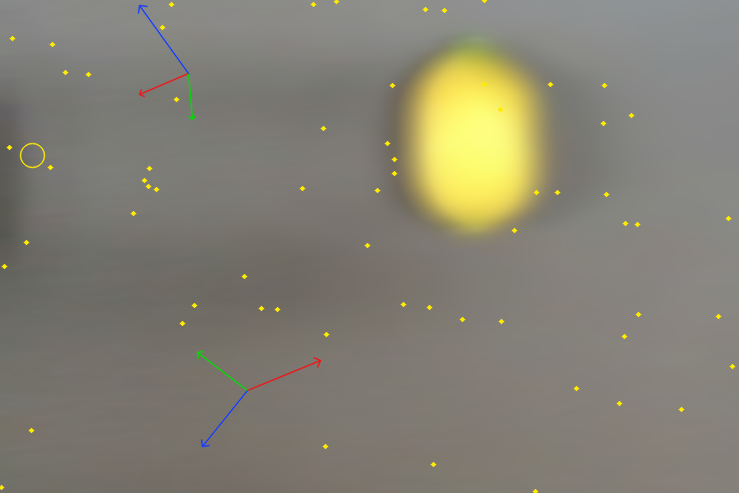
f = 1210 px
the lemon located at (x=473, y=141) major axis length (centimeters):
9.2
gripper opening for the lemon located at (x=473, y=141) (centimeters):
6.0
